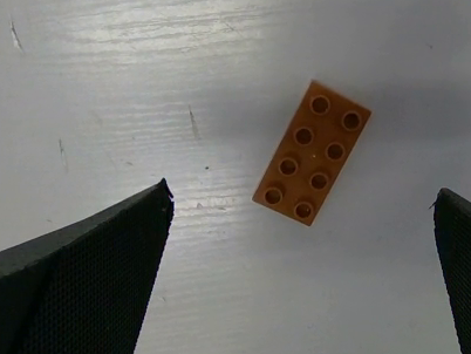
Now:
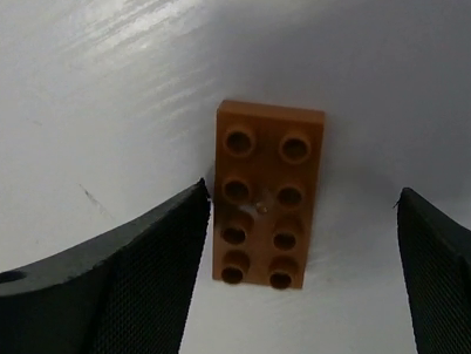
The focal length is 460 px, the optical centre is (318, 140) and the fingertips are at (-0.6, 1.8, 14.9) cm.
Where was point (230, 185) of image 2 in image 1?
[301, 131]
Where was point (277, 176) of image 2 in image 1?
[332, 134]
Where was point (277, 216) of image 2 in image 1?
[320, 162]
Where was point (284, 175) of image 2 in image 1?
[337, 135]
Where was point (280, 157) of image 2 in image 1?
[340, 122]
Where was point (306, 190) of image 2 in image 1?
[345, 152]
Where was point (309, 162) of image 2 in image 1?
[355, 133]
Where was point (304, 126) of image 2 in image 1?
[360, 110]
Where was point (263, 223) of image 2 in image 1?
[308, 165]
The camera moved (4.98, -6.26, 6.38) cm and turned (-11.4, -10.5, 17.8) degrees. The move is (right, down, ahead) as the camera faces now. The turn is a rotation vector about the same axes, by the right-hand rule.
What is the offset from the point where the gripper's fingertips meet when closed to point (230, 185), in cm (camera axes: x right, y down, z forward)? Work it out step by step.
Same point in image 1: (301, 131)
Lens distortion: small
Corrected for the turn = (301, 131) rotated by (11.4, 10.5, -17.8) degrees = (369, 31)
Parallax in y = 31 - 185 = -154 px
Pixels from centre = 31 - 140 = -109 px
Depth = (focal length · move down - pixels from centre · move ahead) / parallax = (460 · (-6.26) - (-109) · 6.38) / (-154) = (-2879.6 - (-695.42)) / (-154) = -2184.18 / (-154) = 14.2 cm
Right of the camera = (x - centre x) · depth / focal length = (230 - 318) · 14.2 / 460 = -2.7 cm
Down from the camera = (y - centre y) · depth / focal length = (185 - 140) · 14.2 / 460 = 1.4 cm
From the fingertips = (right, down, depth) - fingertips = (-2.7, 1.4, 14.2) - (-0.6, 1.8, 14.9) = (-2.1, -0.4, -0.7) cm
Would closing now pinch that exact spot? maybe
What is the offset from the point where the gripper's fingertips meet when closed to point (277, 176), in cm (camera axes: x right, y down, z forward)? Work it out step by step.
Same point in image 1: (332, 134)
Lens distortion: small
Corrected for the turn = (332, 134) rotated by (11.4, 10.5, -17.8) degrees = (401, 23)
Parallax in y = 23 - 176 = -153 px
Pixels from centre = 23 - 140 = -117 px
Depth = (focal length · move down - pixels from centre · move ahead) / parallax = (460 · (-6.26) - (-117) · 6.38) / (-153) = (-2879.6 - (-746.46)) / (-153) = -2133.14 / (-153) = 13.9 cm
Right of the camera = (x - centre x) · depth / focal length = (277 - 318) · 13.9 / 460 = -1.2 cm
Down from the camera = (y - centre y) · depth / focal length = (176 - 140) · 13.9 / 460 = 1.1 cm
From the fingertips = (right, down, depth) - fingertips = (-1.2, 1.1, 13.9) - (-0.6, 1.8, 14.9) = (-0.6, -0.7, -1.0) cm
Would closing now pinch that exact spot? maybe
